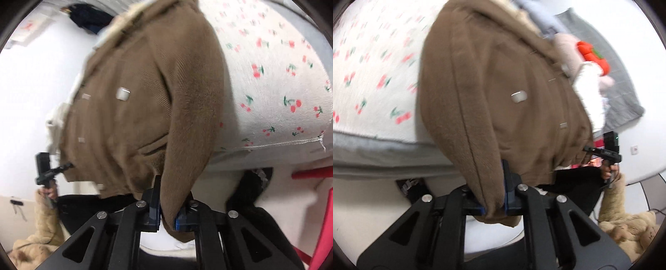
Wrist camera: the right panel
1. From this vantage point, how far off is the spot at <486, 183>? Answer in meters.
Roughly 0.074 meters.
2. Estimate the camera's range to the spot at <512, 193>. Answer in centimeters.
Somewhere near 7.9 centimeters.
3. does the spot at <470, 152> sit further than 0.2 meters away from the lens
no
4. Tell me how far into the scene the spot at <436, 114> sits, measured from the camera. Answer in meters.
Depth: 0.080 meters.
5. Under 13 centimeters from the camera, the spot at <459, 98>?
yes
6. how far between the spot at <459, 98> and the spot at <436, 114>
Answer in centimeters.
My estimate is 1.9 centimeters.
